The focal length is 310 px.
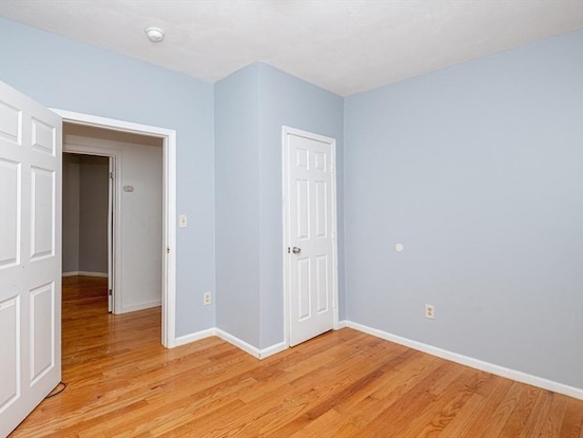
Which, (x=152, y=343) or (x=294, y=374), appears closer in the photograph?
(x=294, y=374)

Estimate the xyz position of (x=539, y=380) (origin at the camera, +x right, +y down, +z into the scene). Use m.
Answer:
(1.85, 1.21, 2.44)

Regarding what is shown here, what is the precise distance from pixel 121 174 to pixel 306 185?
2.58 m

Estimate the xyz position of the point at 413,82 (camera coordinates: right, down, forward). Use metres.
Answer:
(1.20, -1.34, 3.14)

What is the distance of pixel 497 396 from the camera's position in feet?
7.54

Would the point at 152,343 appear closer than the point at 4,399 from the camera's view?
No

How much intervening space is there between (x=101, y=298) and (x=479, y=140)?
210 inches

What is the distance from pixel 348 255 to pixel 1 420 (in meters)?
3.10

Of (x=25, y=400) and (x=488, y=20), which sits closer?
(x=25, y=400)

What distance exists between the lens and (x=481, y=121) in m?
2.73

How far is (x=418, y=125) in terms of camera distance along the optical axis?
3106 mm

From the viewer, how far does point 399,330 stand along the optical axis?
10.6 feet

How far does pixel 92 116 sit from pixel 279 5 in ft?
5.50

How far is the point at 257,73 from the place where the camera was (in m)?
2.75

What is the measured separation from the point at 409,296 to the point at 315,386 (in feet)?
4.49

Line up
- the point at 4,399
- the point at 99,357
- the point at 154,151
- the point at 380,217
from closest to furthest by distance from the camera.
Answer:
the point at 4,399, the point at 99,357, the point at 380,217, the point at 154,151

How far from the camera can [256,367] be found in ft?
8.51

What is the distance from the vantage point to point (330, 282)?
11.4ft

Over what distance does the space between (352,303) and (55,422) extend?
280 cm

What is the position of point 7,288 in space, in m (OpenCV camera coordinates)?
(-1.63, 0.40, 1.71)

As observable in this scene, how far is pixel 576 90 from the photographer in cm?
233

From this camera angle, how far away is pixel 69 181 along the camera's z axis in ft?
21.6

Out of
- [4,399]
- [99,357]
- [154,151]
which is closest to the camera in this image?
[4,399]
